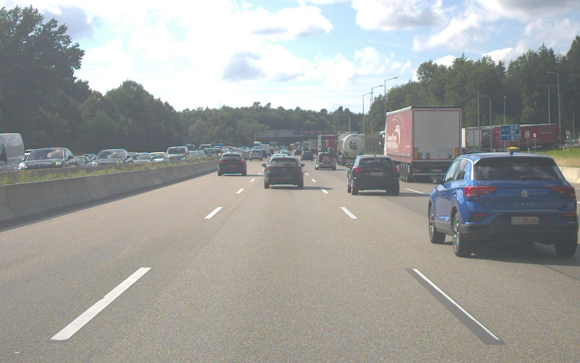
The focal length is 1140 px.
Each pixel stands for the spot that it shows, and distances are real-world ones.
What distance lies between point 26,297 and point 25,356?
3.65 metres

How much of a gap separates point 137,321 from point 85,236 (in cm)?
1069

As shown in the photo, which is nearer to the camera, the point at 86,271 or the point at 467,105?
the point at 86,271

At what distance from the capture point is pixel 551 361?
856cm

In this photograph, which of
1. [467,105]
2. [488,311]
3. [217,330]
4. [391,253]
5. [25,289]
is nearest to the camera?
[217,330]

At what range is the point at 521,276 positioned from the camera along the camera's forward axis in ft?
47.7

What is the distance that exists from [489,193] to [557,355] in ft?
22.3

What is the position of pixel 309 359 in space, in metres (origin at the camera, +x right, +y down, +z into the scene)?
(0.14, 1.33, 8.63)

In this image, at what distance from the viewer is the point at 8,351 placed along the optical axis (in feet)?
29.1

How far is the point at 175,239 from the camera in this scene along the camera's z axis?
66.9ft

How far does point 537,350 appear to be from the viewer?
29.6ft

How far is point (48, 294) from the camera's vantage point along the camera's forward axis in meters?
12.4

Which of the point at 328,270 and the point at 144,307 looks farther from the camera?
the point at 328,270

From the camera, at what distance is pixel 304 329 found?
10058mm

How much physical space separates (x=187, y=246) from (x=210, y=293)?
6.16m

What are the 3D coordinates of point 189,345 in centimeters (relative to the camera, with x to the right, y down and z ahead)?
(-81, 131, 921)

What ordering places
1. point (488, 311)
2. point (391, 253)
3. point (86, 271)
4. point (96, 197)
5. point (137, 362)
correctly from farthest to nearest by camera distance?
point (96, 197) > point (391, 253) > point (86, 271) > point (488, 311) > point (137, 362)

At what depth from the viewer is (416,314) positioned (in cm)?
1101

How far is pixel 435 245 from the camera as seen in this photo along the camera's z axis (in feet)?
62.8

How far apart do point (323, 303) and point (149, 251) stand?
650cm

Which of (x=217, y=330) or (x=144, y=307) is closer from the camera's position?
(x=217, y=330)

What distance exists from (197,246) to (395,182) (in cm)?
2270

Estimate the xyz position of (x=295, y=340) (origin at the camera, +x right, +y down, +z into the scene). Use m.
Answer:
(0.05, 1.29, 9.35)
